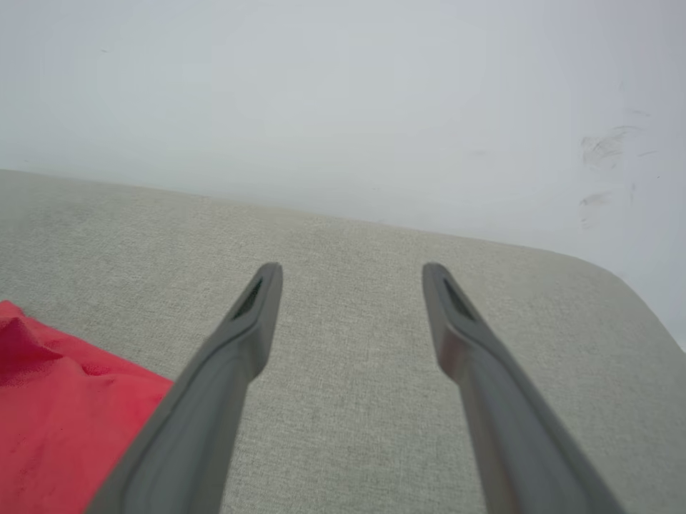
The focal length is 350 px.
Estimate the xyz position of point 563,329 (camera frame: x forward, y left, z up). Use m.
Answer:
(0.331, -0.213, -0.070)

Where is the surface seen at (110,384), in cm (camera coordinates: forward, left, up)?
(21.5, 14.5, -7.9)

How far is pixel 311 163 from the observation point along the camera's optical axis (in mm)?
628

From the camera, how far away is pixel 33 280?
1.032ft

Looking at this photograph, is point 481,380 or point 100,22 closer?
point 481,380

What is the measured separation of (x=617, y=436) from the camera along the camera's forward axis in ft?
0.802

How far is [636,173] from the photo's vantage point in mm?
550

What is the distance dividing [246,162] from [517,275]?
1.622ft

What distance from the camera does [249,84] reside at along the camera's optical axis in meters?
0.575

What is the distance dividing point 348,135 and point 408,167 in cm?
11.8

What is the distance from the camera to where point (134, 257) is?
0.355 metres

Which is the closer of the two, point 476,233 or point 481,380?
point 481,380

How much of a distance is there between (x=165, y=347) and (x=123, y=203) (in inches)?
11.29

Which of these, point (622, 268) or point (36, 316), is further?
point (622, 268)

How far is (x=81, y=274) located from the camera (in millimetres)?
326

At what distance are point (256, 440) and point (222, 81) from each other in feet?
1.856

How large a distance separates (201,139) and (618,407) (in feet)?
2.266

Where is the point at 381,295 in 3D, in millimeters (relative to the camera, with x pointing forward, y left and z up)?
(339, -37, -37)

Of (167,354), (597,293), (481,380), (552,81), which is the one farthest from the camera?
(552,81)

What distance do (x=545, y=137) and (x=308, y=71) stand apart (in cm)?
39.6

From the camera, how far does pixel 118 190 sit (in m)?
0.506

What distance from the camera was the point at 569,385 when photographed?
0.908 feet

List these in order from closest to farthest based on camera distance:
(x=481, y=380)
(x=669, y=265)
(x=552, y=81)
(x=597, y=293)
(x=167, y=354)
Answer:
(x=481, y=380) < (x=167, y=354) < (x=597, y=293) < (x=552, y=81) < (x=669, y=265)
